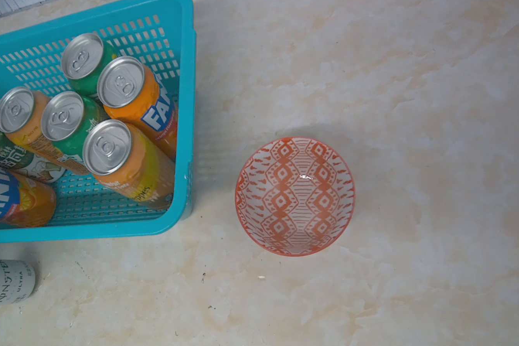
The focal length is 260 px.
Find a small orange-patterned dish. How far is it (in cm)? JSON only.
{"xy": [296, 184], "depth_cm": 29.8}
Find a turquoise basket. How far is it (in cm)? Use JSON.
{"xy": [144, 24], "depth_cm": 31.7}
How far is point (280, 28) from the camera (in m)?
0.363
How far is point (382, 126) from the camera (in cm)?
30.1
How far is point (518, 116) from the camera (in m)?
0.269
